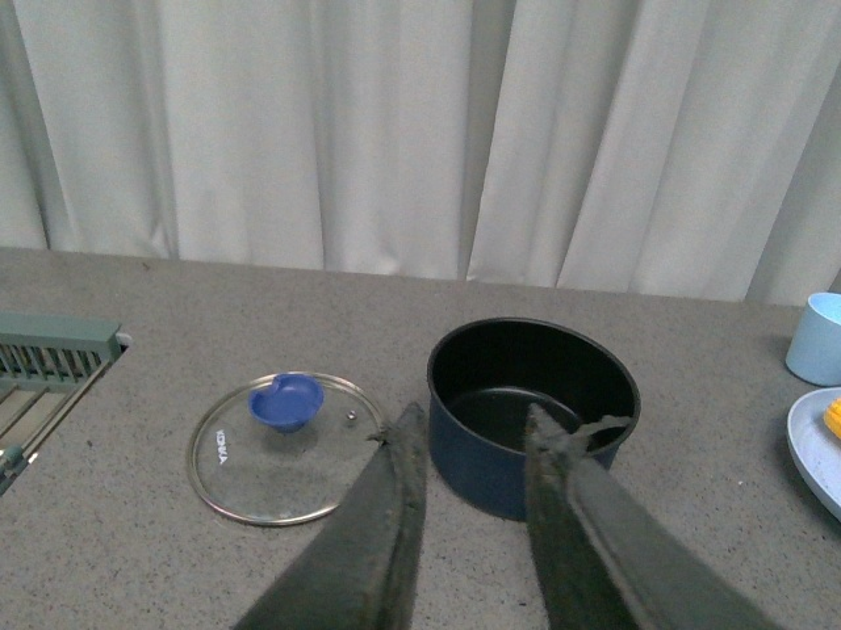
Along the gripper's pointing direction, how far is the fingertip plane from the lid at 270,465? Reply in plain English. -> Along the tool axis, the lid at 270,465 sits beyond the tool tip by 0.244 m.
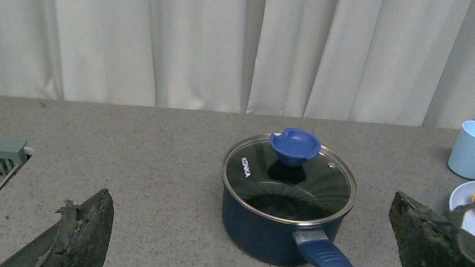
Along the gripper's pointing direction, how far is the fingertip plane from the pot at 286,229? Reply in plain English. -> Along the tool axis, the pot at 286,229 sits beyond the tool tip by 0.184 m.
